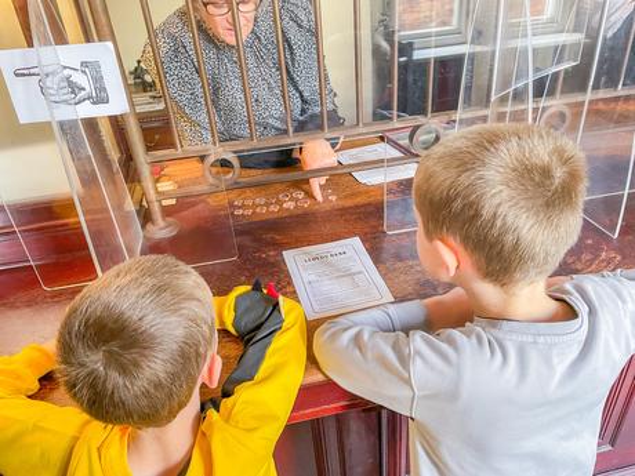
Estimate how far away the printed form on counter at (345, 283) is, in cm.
84.3
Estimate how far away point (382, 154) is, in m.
1.151
